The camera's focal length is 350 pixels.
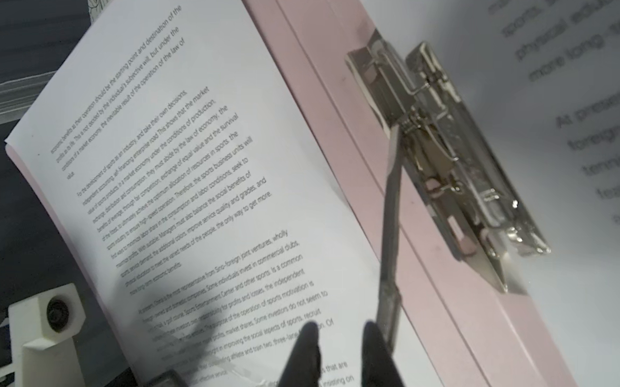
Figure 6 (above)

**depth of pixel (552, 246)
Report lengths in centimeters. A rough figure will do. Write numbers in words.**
ten centimetres

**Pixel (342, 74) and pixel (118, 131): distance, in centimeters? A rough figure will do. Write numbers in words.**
fifteen centimetres

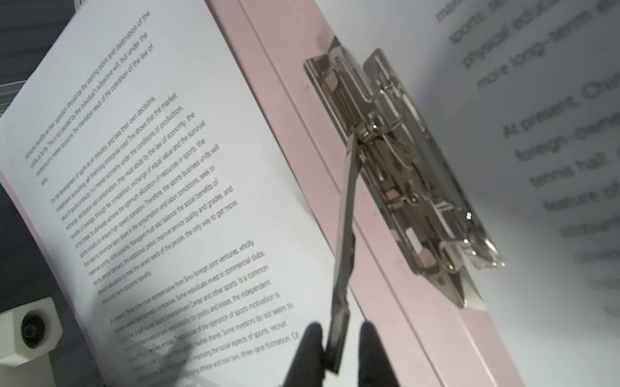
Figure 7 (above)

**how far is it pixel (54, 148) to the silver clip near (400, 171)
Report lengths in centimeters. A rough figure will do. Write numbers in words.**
twenty-two centimetres

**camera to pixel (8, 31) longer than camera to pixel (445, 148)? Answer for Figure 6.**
yes

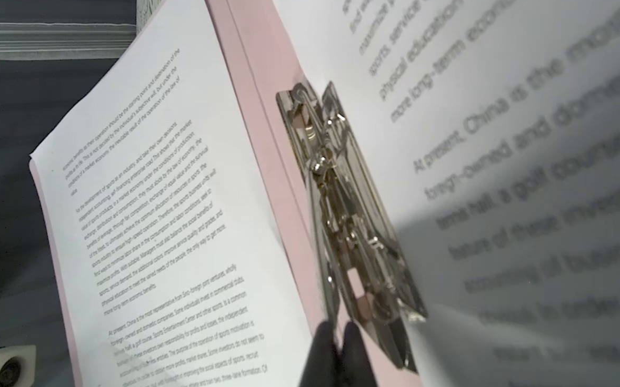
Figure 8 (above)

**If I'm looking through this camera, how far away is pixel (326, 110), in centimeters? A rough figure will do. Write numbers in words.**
twelve centimetres

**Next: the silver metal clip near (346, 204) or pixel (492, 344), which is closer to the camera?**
pixel (492, 344)

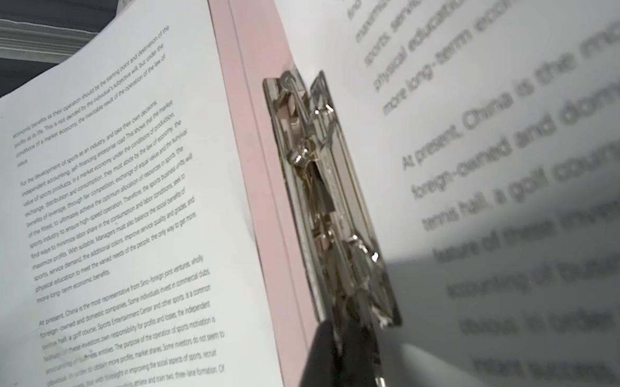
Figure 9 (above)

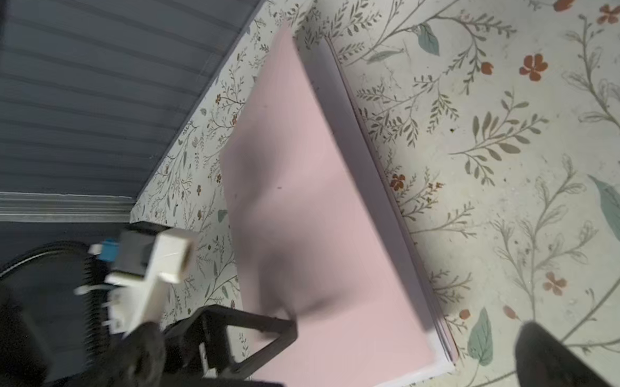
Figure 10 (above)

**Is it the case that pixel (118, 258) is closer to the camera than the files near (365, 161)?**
yes

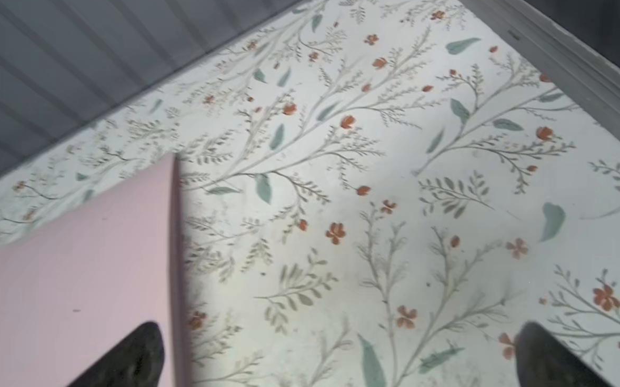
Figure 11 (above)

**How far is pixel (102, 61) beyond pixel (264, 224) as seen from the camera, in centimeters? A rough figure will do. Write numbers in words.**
nineteen centimetres

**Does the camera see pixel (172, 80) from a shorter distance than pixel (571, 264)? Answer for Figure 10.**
no

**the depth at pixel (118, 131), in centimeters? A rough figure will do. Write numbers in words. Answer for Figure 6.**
twenty-two centimetres

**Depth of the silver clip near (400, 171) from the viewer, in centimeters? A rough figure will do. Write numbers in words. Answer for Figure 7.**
eleven centimetres

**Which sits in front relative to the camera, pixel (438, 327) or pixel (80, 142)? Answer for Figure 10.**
pixel (438, 327)

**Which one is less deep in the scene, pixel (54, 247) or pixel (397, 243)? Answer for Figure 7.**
pixel (397, 243)

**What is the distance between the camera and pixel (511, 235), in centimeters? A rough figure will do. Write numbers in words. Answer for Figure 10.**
twenty-two centimetres

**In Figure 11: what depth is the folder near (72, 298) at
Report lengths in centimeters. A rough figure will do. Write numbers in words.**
thirty-eight centimetres

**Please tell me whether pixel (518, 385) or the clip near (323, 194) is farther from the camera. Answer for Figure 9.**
the clip near (323, 194)

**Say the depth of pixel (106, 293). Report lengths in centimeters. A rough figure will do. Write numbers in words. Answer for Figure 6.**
twenty-seven centimetres

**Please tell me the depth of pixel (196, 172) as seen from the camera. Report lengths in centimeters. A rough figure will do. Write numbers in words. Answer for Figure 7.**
eighteen centimetres

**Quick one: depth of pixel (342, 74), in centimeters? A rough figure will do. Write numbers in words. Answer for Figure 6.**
fourteen centimetres

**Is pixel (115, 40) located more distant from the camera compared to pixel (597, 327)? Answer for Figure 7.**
yes

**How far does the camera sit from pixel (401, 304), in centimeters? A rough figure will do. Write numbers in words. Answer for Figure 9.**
nine centimetres

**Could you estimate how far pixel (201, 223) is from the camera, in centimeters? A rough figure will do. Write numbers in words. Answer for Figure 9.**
sixteen centimetres

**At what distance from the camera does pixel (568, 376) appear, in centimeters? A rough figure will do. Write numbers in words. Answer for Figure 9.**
six centimetres

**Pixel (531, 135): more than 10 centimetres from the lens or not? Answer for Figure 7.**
no

